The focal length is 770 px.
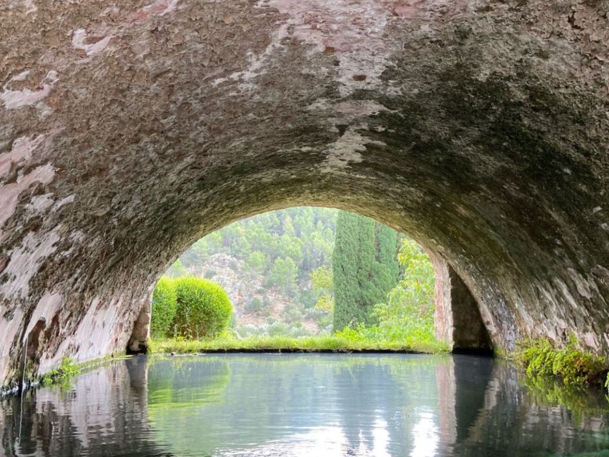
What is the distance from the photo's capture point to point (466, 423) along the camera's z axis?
220 inches

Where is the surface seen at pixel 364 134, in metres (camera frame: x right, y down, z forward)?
(0.49, -0.77, 6.22)

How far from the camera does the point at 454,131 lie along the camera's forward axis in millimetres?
5447

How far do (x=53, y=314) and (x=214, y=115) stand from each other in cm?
393

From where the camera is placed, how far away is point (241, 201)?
934cm

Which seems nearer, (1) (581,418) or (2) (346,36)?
(2) (346,36)

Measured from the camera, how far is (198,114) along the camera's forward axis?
4939 millimetres

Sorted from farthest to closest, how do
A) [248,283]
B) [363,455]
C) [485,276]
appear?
1. [248,283]
2. [485,276]
3. [363,455]

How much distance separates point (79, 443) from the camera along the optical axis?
4.82 meters

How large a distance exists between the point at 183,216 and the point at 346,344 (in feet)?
25.0

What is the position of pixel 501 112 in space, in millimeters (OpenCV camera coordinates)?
(1235, -729, 4769)

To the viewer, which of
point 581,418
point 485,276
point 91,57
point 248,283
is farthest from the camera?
point 248,283

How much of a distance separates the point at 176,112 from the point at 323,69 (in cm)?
96

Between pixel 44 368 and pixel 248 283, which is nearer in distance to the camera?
pixel 44 368

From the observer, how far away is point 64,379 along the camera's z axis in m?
9.03

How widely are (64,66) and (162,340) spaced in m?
14.5

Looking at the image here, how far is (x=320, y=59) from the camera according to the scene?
4.41 meters

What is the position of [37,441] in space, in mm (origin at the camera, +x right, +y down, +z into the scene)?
(-1701, 1356, 4906)

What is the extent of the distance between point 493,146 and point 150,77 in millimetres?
2592

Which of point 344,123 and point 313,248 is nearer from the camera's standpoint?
point 344,123

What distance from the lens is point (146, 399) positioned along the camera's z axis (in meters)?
7.05

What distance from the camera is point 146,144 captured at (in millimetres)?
5143

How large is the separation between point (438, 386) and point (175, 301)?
11419 mm
